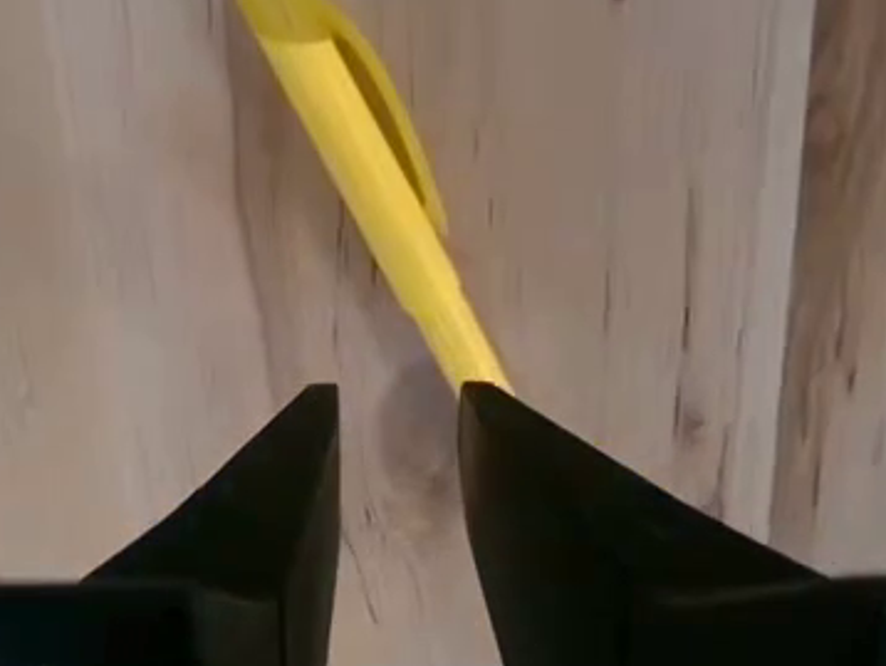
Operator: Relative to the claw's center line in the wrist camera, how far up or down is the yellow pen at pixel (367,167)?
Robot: 26 mm up
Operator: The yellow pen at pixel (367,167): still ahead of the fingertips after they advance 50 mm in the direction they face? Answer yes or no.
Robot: no
